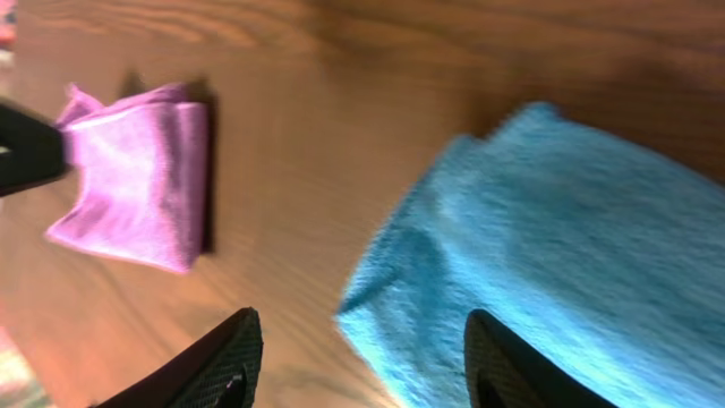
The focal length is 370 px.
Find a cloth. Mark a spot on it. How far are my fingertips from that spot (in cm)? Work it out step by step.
Where the fingertips would meet: pixel (358, 337), depth ≈ 9.5 cm
Cloth: pixel (137, 139), depth ≈ 25.9 cm
Forward = object depth − fingertip depth = 25.9 − 9.5 = 16.4 cm
Right of the fingertips ≈ -15.7 cm
Down from the fingertips ≈ -7.9 cm
Straight-line distance = √(forward² + right² + down²) = √(16.4² + (-15.7)² + (-7.9)²) = 24.0 cm
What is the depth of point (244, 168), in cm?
25.3
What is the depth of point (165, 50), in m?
0.305
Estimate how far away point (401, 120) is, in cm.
18.8
